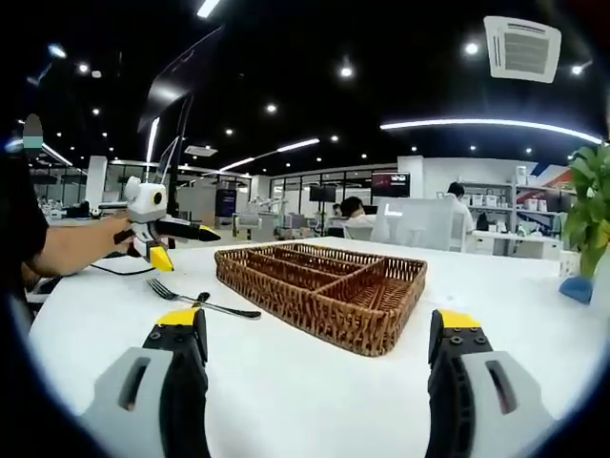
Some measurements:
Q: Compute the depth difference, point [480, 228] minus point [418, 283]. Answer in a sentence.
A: Point [480, 228] is farther by 3.08 metres.
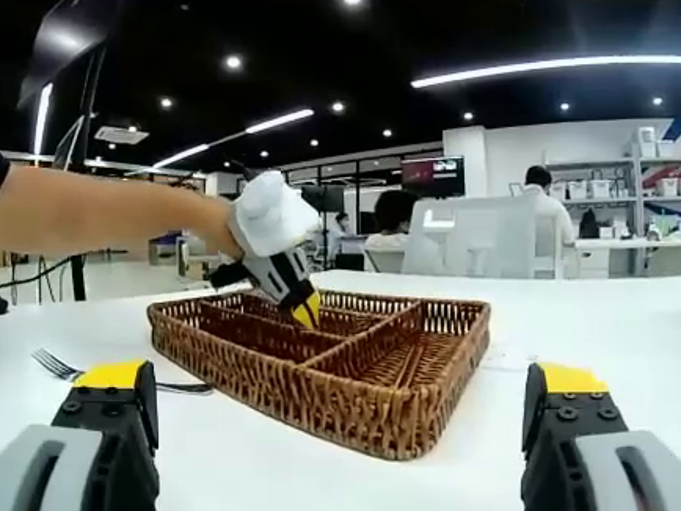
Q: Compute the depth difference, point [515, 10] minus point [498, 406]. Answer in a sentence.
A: Point [515, 10] is farther by 1.70 metres.
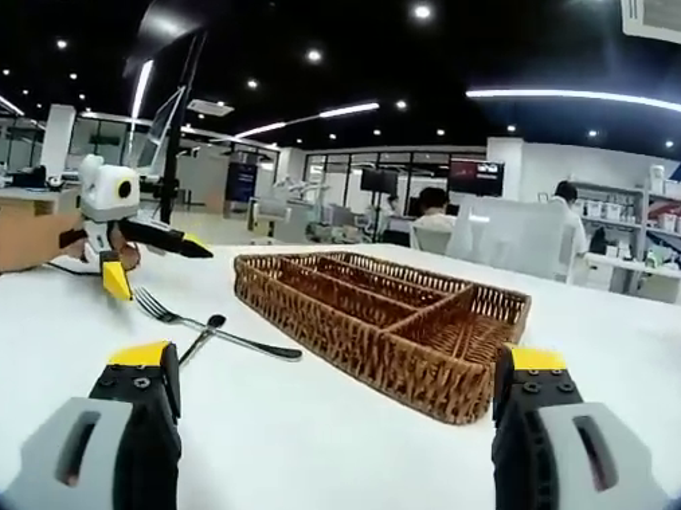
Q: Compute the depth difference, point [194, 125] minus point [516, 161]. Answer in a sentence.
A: Point [194, 125] is farther by 0.91 metres.
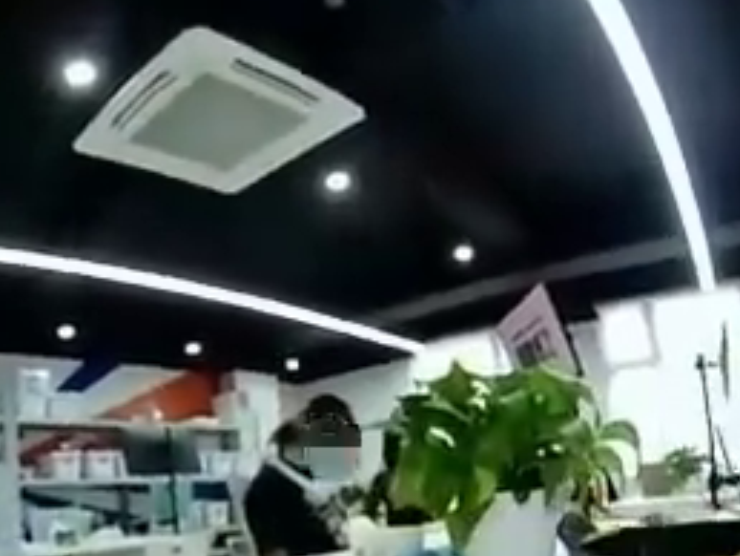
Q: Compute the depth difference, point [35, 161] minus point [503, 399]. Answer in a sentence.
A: Point [35, 161] is farther by 1.98 metres.
